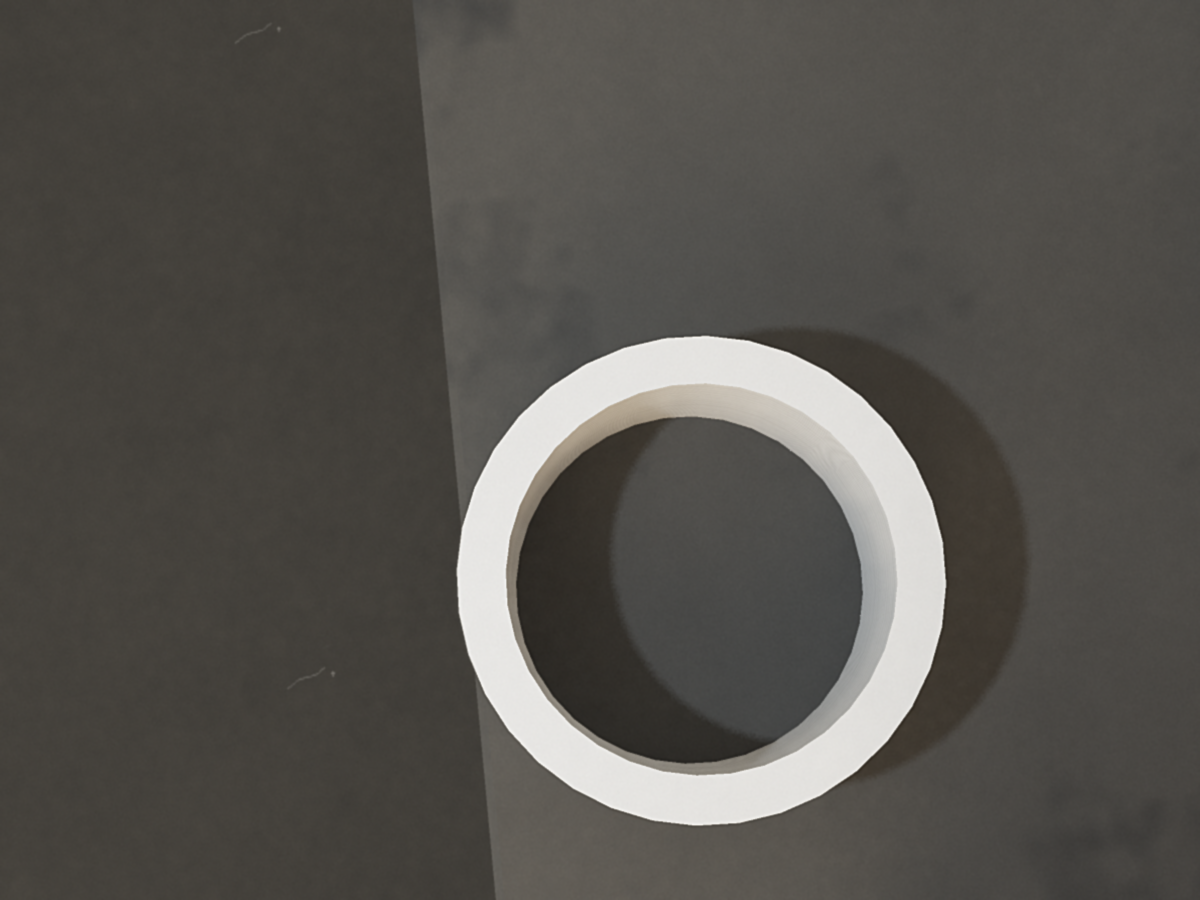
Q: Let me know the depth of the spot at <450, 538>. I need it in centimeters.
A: 103.7cm.
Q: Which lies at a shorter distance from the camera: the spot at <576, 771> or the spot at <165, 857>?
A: The spot at <576, 771>.
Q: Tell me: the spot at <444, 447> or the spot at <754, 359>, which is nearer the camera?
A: The spot at <754, 359>.
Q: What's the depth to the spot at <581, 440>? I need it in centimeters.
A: 39.5cm.
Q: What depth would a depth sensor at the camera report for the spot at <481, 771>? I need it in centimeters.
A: 102.2cm.
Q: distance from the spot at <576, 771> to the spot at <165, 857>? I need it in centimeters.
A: 71.2cm.
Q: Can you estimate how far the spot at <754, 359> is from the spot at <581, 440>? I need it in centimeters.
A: 4.5cm.
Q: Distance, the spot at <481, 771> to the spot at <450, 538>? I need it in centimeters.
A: 12.8cm.
